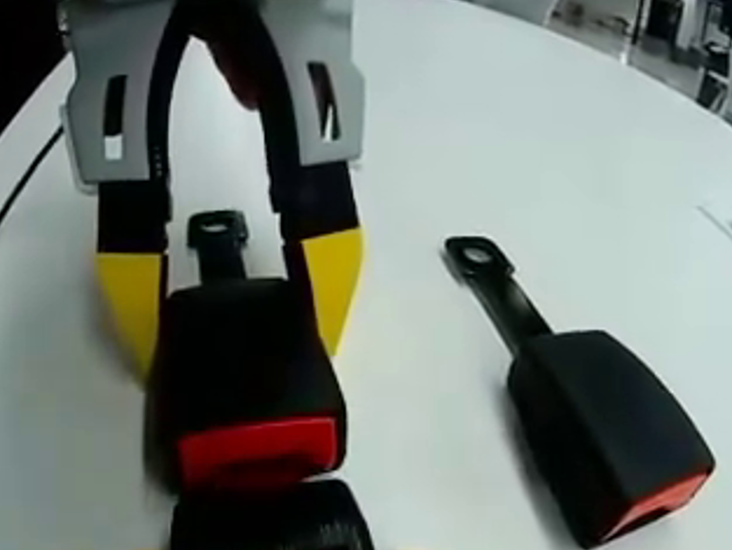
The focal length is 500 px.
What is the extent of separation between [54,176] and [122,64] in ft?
0.680

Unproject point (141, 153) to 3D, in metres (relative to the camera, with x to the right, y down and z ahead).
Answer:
(-0.064, -0.038, 0.132)

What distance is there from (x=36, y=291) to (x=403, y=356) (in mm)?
165

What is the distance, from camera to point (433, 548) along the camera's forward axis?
4.97 inches

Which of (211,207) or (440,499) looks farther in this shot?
(211,207)

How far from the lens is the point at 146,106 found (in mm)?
130

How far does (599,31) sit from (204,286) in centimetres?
665.8

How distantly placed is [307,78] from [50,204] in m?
0.198

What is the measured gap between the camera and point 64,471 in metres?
0.125

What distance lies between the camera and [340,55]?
150mm

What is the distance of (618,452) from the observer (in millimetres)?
128

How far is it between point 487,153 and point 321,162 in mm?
244

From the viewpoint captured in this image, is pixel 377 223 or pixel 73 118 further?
pixel 377 223

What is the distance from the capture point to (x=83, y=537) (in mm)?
109

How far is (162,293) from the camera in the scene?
0.147m

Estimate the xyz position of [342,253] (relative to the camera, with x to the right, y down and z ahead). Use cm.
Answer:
(-0.8, -0.7, 16.5)

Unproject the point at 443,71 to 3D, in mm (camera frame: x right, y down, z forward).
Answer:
(103, -250, 572)

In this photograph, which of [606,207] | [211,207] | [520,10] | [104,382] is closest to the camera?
[104,382]

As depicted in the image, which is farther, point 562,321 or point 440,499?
point 562,321

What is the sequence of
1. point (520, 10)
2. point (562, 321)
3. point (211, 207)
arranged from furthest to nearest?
1. point (520, 10)
2. point (211, 207)
3. point (562, 321)

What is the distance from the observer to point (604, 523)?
0.120 meters

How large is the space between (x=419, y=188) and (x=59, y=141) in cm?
27.4

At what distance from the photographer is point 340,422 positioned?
0.126 meters
